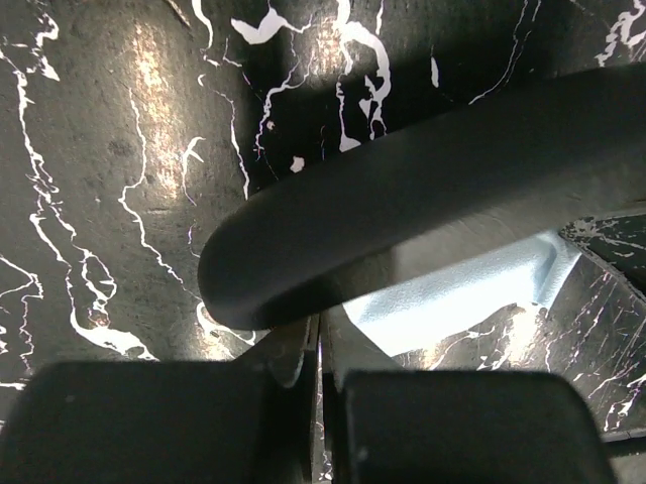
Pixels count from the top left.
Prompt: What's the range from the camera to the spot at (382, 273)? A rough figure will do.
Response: The camera is 0.09 m from the spot at (382, 273).

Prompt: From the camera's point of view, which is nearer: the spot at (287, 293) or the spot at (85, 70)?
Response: Going with the spot at (287, 293).

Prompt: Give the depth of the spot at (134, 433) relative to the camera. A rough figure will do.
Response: Roughly 0.03 m.

